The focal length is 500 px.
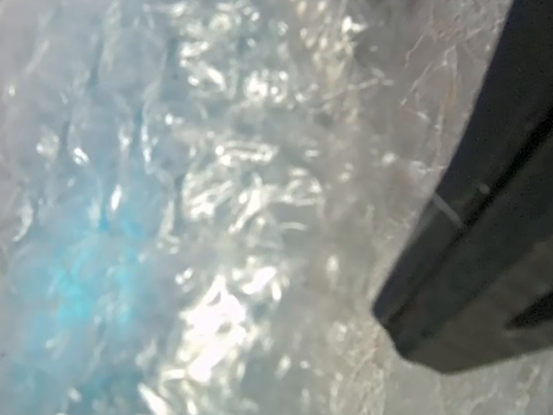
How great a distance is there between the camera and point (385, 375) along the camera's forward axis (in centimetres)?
15.4

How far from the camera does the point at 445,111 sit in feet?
0.543

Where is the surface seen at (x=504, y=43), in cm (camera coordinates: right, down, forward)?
(2.4, -1.8, 6.7)

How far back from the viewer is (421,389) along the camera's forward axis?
0.522 ft

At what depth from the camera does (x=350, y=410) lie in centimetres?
14.9

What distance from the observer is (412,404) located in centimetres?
15.8

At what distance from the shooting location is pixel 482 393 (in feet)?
0.549

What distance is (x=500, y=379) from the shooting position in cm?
17.0

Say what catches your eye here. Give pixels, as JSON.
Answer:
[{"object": "wine bottle", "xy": [85, 285]}]

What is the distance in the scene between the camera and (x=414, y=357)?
0.085 m

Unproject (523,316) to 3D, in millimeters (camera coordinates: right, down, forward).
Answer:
(31, 13, 81)
